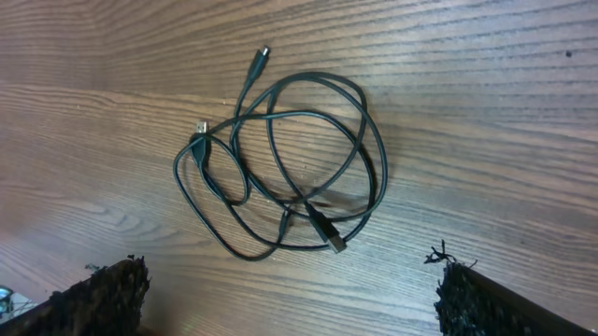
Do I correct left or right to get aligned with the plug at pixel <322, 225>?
right
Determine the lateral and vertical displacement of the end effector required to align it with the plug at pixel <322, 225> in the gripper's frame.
right by 2.1 centimeters and down by 7.9 centimeters
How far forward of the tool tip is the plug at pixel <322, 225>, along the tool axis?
13.8 centimeters
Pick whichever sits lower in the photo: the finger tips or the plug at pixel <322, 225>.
the finger tips
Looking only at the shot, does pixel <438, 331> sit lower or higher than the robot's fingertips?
lower
